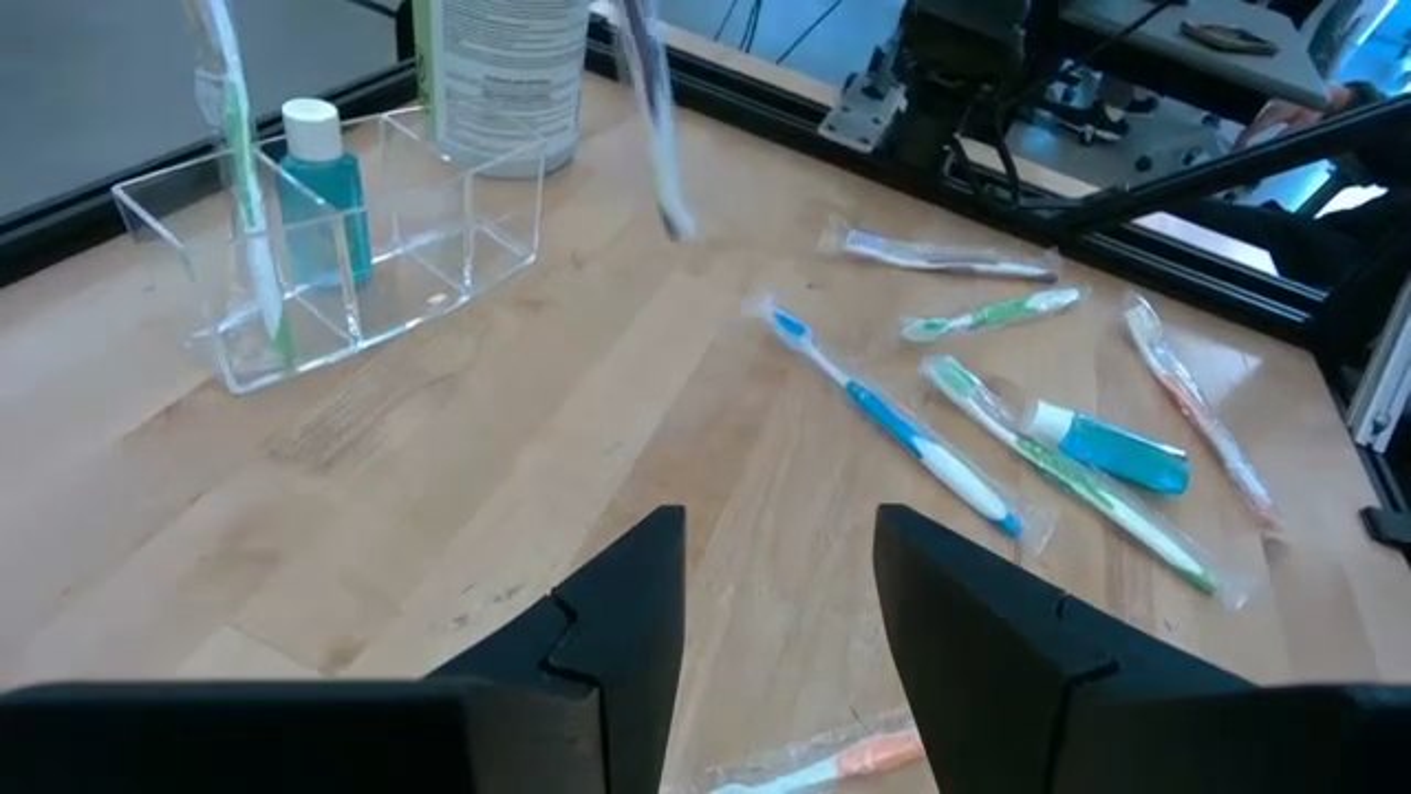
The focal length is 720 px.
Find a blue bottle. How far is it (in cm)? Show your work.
Position in the image: (316, 162)
Opposite edges: (307, 100), (334, 285)
Apparent size = sqrt((334 - 307)^2 + (285 - 100)^2) = 187 px
True size ≈ 8.0 cm
Distance from the camera = focal length * true size / apparent size = 720 * 8.0 / 187 = 30.8 cm
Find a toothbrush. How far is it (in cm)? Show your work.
Position in the image: (905, 428)
Opposite edges: (769, 307), (1022, 533)
Apparent size = sqrt((1022 - 769)^2 + (533 - 307)^2) = 339 px
True size ≈ 18.4 cm
Distance from the camera = focal length * true size / apparent size = 720 * 18.4 / 339 = 39.1 cm
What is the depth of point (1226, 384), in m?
0.498
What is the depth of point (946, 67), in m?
0.550
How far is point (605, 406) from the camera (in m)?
0.359
